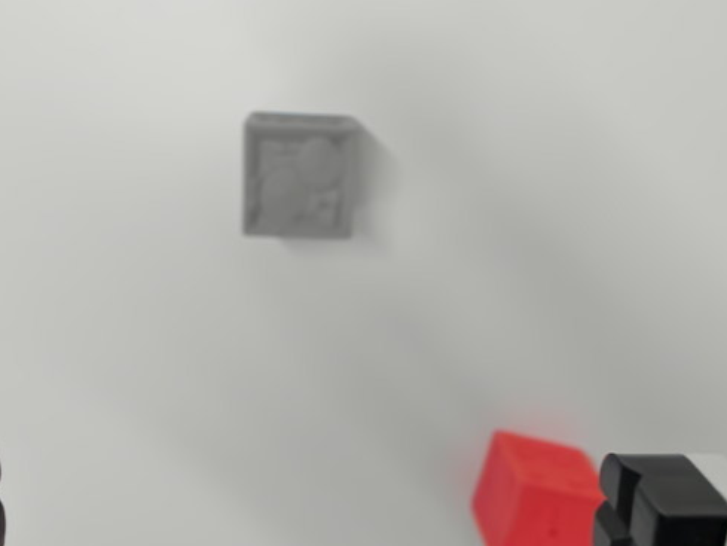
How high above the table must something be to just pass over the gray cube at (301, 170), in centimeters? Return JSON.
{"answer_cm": 5.1}
